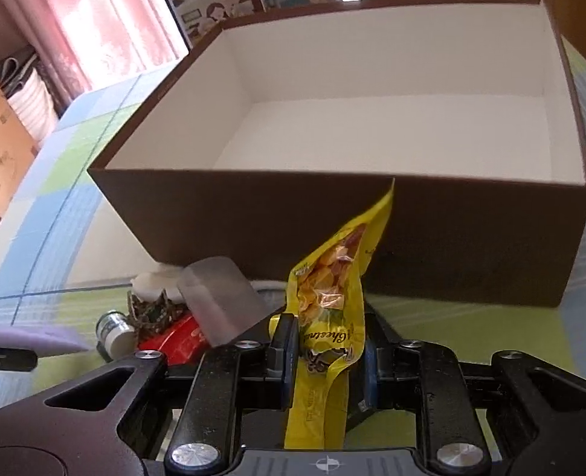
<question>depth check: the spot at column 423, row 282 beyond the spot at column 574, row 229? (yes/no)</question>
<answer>yes</answer>
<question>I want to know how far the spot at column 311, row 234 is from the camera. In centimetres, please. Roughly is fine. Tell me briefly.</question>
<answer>The depth is 29 cm.</answer>
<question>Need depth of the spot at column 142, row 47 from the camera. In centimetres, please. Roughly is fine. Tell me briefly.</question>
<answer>Close to 153 cm.</answer>
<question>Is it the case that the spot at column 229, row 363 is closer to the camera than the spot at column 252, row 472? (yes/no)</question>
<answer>no</answer>
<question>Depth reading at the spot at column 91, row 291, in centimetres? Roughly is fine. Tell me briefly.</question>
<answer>I'd estimate 42 cm.</answer>
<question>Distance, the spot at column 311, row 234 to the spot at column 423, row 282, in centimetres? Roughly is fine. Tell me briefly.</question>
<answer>They're about 8 cm apart.</answer>
